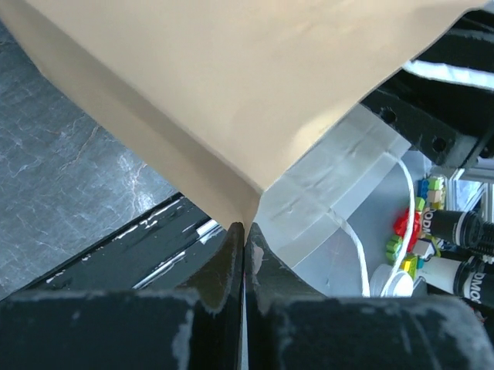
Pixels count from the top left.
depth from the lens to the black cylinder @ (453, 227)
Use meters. approximately 0.766 meters
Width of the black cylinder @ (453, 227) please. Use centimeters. approximately 7.4 centimeters
